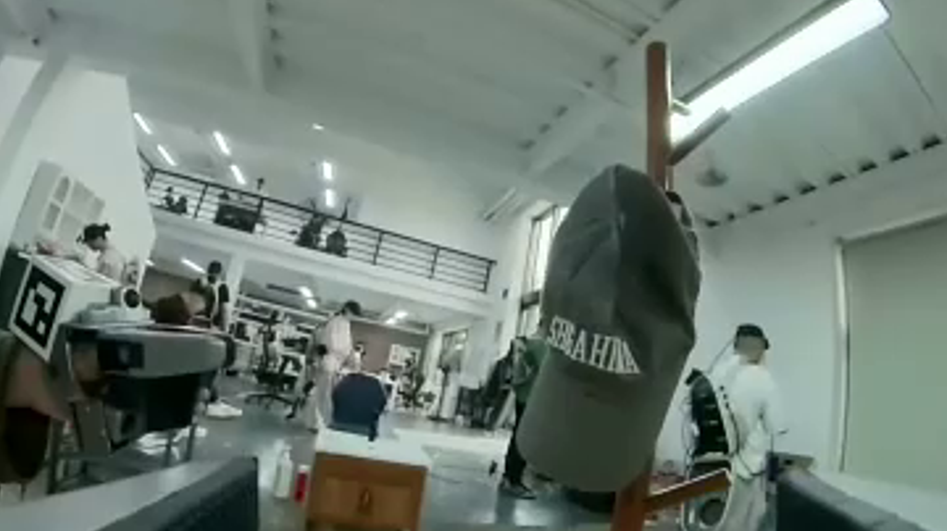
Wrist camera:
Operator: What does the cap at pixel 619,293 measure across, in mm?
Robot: The cap at pixel 619,293: about 135 mm.
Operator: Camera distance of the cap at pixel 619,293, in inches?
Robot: Somewhere near 12.3 in.
